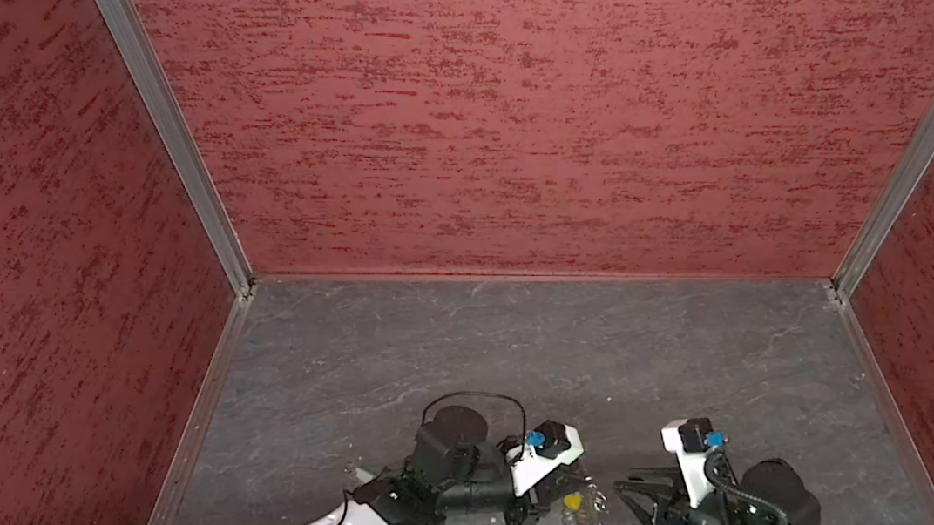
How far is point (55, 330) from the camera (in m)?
0.767
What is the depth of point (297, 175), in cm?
108.6
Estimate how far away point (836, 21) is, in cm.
88.9
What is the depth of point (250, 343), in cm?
114.6
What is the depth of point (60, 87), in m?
0.775
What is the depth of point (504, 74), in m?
0.943
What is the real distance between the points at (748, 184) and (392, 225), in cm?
64.4
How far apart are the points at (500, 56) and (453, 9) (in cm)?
9.1
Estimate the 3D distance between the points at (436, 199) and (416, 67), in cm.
24.4
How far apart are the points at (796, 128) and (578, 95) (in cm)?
36.5
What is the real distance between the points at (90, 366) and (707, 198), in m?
0.991
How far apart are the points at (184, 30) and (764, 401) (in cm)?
106.4
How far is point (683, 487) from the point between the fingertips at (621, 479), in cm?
10.3
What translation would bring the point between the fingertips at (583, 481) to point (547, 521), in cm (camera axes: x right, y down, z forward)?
-3.6, 9.5, 15.6
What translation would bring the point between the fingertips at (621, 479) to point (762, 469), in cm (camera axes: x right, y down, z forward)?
11.7, -4.2, -14.6
